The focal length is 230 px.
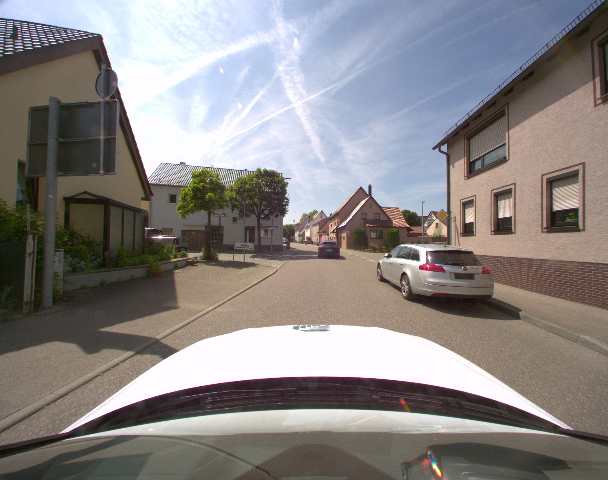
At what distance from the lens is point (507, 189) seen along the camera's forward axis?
754cm

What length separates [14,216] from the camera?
5.04 meters

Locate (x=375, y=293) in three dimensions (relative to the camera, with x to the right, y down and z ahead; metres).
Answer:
(1.95, 1.56, 6.63)

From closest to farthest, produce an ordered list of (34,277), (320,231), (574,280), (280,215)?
(34,277) < (574,280) < (280,215) < (320,231)

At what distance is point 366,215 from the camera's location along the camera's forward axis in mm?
34880

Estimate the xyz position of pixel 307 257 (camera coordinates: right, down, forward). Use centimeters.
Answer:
(-4, 161, 1988)

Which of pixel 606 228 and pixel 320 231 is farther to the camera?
pixel 320 231

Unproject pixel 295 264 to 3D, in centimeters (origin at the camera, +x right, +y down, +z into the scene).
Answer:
(-83, 166, 1488)

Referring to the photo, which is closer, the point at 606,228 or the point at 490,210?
the point at 606,228

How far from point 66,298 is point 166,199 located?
20423 mm

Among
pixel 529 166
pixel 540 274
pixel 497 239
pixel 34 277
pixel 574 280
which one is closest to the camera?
pixel 34 277

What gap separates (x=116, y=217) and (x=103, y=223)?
587 mm

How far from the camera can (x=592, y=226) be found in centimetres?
510

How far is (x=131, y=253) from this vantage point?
28.5ft

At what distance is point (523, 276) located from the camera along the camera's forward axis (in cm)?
681

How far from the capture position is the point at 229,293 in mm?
6486

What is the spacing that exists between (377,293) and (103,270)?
26.3 ft

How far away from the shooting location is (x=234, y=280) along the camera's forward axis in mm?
8310

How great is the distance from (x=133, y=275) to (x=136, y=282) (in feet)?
1.40

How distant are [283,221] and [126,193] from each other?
649 inches

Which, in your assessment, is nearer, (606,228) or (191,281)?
(606,228)

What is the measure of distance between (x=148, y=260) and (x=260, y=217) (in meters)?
14.4

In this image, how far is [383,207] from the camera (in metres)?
37.2
